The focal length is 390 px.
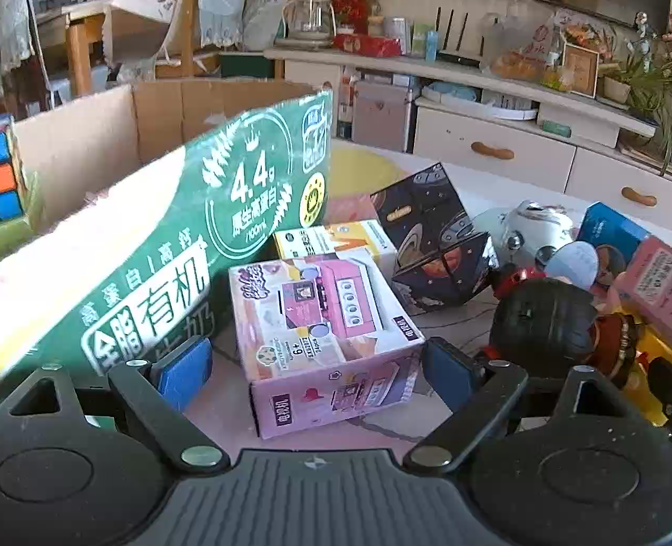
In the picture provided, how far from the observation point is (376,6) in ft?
4.280

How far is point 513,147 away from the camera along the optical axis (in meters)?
1.115

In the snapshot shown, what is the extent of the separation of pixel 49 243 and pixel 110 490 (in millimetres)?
83

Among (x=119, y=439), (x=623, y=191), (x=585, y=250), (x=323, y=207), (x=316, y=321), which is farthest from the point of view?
(x=623, y=191)

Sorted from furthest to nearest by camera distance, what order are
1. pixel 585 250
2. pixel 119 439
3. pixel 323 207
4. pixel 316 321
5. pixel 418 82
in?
pixel 418 82 → pixel 323 207 → pixel 585 250 → pixel 316 321 → pixel 119 439

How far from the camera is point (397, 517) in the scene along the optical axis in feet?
0.167

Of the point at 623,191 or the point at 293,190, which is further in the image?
the point at 623,191

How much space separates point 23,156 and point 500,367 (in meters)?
0.336

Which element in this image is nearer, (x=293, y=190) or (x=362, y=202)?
(x=293, y=190)

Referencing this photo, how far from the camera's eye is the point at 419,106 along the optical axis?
1.191 m

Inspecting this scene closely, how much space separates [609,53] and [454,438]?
1.551 metres

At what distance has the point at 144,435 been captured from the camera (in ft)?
0.235

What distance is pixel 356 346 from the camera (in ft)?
0.483

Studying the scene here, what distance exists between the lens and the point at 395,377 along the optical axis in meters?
0.155

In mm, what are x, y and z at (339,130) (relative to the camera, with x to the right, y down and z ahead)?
(15, -527, 1382)

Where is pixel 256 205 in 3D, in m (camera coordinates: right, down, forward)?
(-0.043, -0.036, 0.204)

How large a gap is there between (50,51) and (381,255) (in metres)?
1.908

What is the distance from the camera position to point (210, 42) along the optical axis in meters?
1.313

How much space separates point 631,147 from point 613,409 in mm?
1345

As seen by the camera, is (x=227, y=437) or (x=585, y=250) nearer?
(x=227, y=437)

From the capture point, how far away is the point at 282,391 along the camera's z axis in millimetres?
139

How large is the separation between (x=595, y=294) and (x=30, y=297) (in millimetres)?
323

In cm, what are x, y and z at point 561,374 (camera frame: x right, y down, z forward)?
(10.5, 4.9, 15.7)
